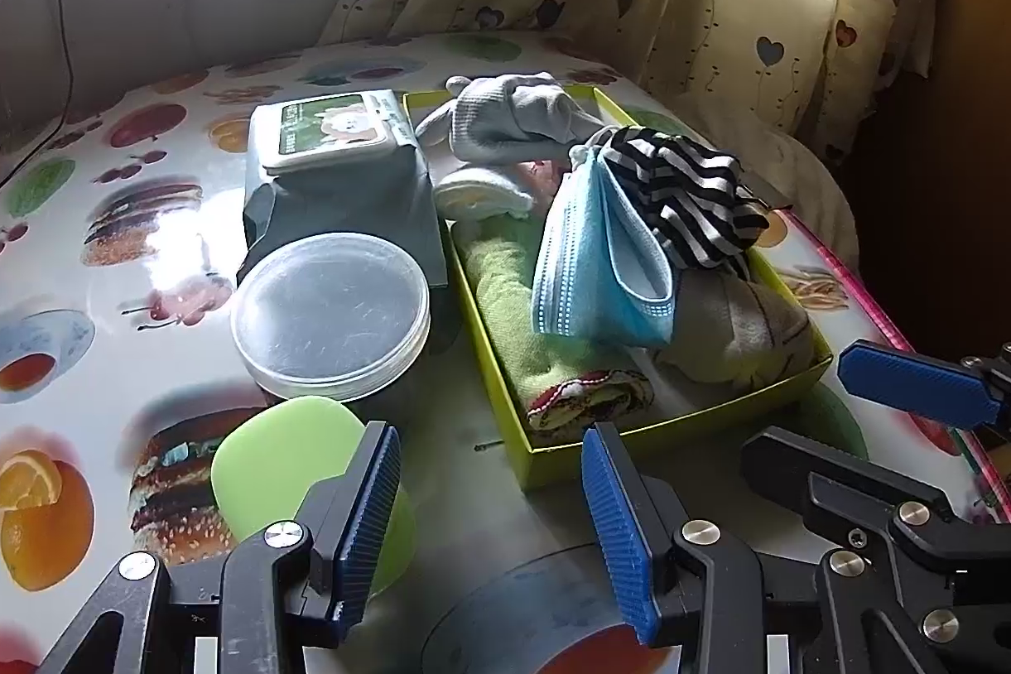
Which side of the image would the grey glove move toward on its way to the black-and-white striped cloth seen at (697, 199), the left or the right?
Answer:
Right
If someone slid the blue face mask over to the yellow-green box seen at (659, 433), would it travel up or down in the frame?
Answer:
Down
Which horizontal direction does the green rolled towel seen at (506, 315) take toward the black-and-white striped cloth seen at (697, 199) in this image, right or left?
Answer:
Right
Toward the grey glove: must the beige sock shift left or right in the frame?
Answer:
Left
